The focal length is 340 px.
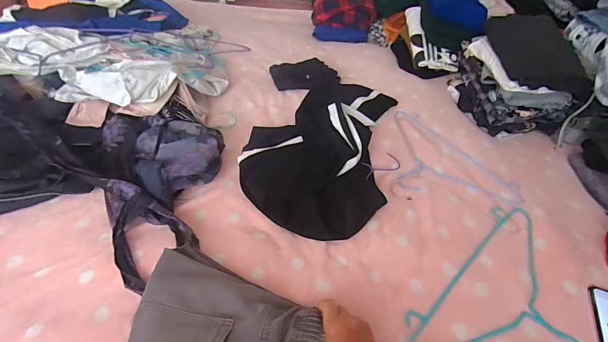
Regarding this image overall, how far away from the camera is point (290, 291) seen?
1.889 feet

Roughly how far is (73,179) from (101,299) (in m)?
0.266

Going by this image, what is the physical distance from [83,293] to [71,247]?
0.097 metres

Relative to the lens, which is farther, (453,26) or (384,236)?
(453,26)

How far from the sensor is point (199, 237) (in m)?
0.644

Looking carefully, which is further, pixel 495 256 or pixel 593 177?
pixel 593 177

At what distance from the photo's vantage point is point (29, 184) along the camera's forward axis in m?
0.689

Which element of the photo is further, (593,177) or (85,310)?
(593,177)

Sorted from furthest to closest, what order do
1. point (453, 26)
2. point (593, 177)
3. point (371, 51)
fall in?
point (371, 51) > point (453, 26) > point (593, 177)

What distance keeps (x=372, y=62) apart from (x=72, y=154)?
903mm

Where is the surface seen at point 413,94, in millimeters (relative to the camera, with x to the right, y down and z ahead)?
(336, -236, 1044)

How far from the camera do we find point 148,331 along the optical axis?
1.602ft

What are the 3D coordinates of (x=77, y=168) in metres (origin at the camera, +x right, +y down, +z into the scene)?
(-0.457, -0.005, 0.705)

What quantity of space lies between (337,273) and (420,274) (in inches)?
5.87

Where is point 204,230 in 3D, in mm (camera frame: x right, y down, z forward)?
(-190, 113, 659)

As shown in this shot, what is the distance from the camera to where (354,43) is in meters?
1.290

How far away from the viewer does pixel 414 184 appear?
0.782 metres

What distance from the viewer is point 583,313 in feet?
1.885

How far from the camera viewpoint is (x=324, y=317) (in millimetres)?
496

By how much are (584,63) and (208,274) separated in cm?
98.0

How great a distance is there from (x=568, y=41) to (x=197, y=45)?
3.569ft

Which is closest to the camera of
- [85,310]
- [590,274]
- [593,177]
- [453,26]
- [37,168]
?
[85,310]

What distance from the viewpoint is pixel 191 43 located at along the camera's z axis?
114.0cm
